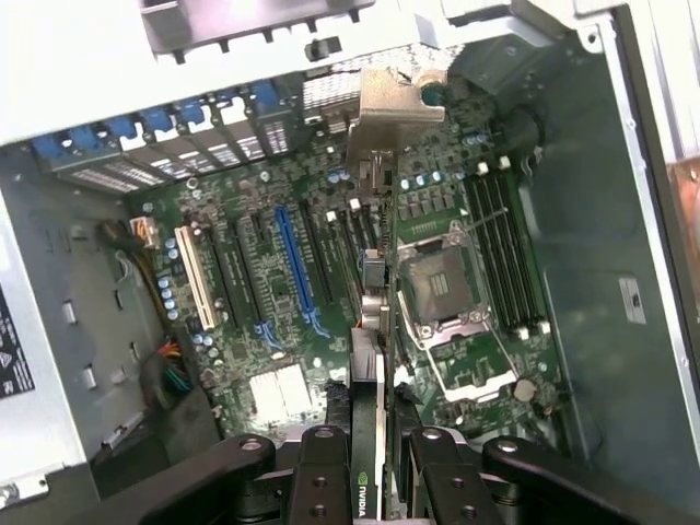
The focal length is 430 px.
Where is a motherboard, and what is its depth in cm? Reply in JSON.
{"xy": [260, 243], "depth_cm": 36.3}
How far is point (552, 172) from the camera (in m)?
0.33
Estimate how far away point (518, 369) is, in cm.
38.8
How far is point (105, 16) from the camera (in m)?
0.36
